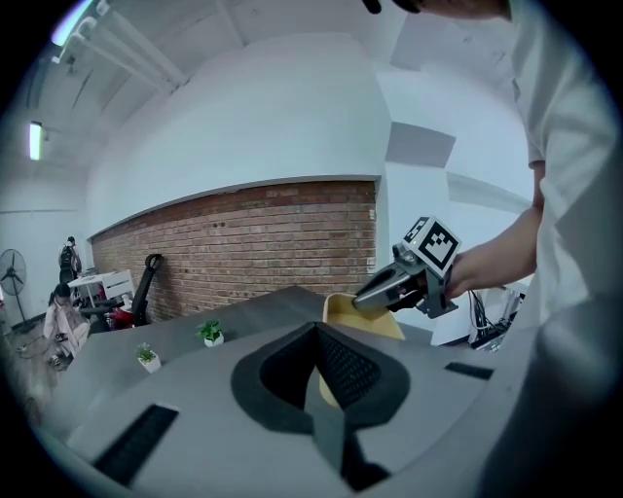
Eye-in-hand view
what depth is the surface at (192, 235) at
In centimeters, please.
approx. 100.7 cm
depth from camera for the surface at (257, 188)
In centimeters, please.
approx. 92.7 cm
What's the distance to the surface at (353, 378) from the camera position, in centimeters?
approx. 6.2 cm
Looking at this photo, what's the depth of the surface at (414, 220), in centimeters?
approx. 68.9 cm
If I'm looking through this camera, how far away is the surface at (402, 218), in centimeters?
approx. 69.5 cm
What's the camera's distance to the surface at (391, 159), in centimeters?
approx. 66.1 cm
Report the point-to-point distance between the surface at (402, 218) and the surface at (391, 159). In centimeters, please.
approx. 33.0 cm
